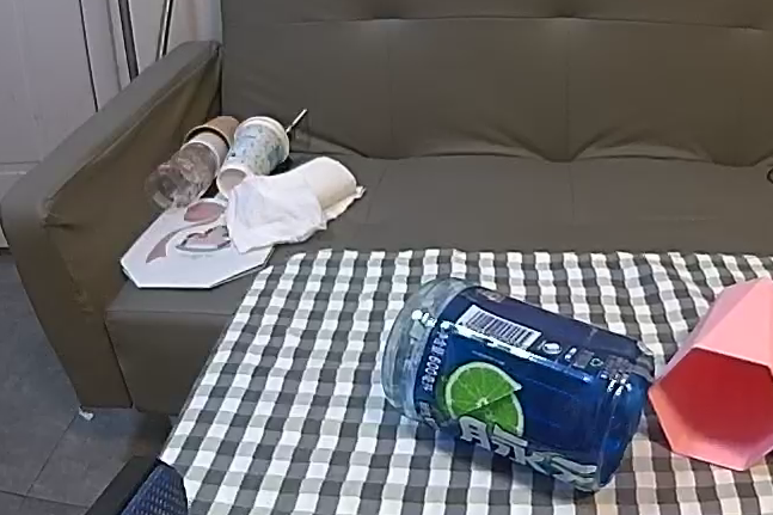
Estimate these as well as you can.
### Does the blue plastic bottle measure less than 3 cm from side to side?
No

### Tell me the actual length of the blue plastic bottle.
About 11.5 cm

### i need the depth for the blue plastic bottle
About 29.5 cm

